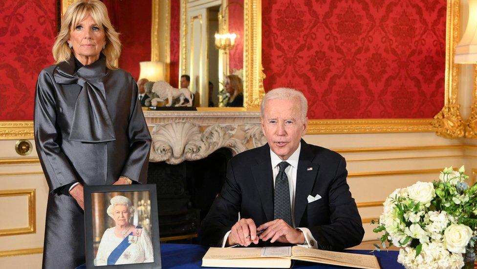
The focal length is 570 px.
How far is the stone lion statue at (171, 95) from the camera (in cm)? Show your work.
Edge pixels: (151, 91), (192, 94)
Physical size ~ 31.6 cm
Size in pixels = sqrt((192 - 151)**2 + (94 - 91)**2) = 41 px
Depth = focal length * physical size / size in pixels = 570 * 31.6 / 41 = 439.3 cm
